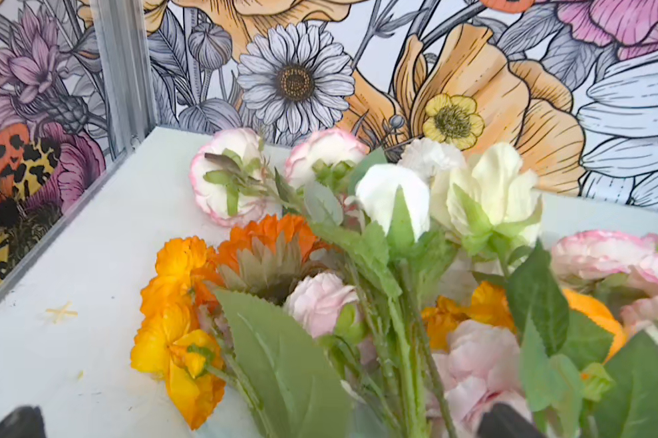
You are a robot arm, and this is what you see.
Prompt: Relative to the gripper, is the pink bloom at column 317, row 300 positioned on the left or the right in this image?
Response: right

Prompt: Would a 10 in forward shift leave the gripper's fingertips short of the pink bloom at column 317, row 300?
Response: no

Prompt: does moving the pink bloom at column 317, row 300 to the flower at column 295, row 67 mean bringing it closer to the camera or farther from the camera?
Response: farther

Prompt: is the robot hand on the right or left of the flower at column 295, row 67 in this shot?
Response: left

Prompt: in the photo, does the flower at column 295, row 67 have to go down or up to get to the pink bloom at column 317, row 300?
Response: down

